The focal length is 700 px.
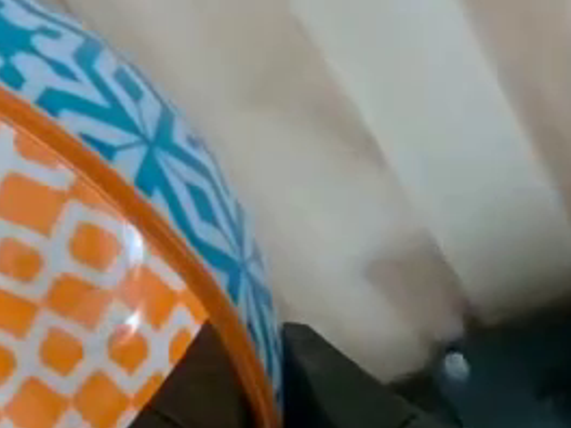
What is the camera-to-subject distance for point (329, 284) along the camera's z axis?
27.1 centimetres

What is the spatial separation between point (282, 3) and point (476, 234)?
103 millimetres

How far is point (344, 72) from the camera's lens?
0.764 feet

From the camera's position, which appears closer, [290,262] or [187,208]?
[187,208]

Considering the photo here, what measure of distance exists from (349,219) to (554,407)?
10.0cm

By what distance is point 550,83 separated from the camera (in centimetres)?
22.6

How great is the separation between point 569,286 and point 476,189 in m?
0.050

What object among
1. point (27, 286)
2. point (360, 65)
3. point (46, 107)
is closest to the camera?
point (46, 107)

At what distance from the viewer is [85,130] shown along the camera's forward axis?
68mm

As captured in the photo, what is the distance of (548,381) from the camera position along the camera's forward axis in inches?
10.37

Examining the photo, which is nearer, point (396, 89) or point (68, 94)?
point (68, 94)

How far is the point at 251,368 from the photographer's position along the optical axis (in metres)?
0.081

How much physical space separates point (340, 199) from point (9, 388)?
150mm

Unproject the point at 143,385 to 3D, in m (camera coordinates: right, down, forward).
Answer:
(-0.025, 0.030, 0.119)

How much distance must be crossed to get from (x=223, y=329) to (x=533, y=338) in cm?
21.2

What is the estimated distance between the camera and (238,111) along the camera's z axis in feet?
0.801

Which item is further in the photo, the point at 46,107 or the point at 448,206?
the point at 448,206

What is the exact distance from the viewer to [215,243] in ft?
0.258

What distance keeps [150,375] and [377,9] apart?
14.7 centimetres

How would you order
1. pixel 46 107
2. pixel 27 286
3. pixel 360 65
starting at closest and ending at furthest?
pixel 46 107 < pixel 27 286 < pixel 360 65

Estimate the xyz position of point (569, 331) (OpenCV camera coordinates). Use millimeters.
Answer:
(99, 42, 260)

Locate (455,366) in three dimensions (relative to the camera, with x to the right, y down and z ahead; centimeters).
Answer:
(6.4, 5.8, 27.6)

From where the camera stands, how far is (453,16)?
22.0 centimetres
